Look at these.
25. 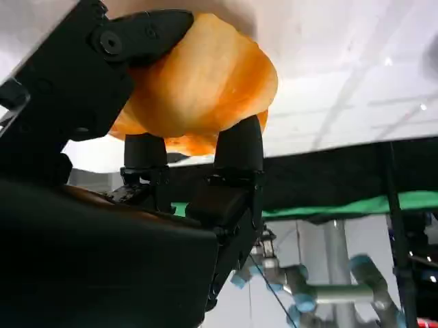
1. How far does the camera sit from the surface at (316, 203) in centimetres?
72.8
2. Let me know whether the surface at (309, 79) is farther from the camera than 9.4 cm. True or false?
True.
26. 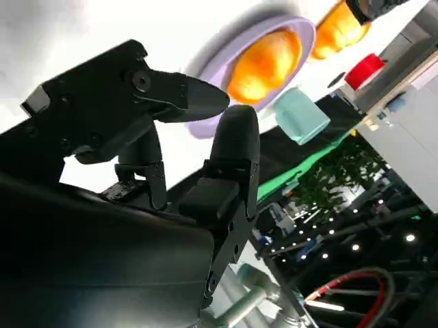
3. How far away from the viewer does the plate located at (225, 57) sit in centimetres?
25.1
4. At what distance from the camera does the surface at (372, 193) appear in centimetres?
451.9
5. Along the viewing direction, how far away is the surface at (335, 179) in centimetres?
411.1
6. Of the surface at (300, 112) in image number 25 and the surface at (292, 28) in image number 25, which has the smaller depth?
surface at (292, 28) in image number 25
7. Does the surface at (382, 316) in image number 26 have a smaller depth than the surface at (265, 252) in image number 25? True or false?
False.
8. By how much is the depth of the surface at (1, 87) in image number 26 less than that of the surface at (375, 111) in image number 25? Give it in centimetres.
11.4
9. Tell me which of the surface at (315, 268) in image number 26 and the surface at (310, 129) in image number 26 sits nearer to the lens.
surface at (310, 129) in image number 26
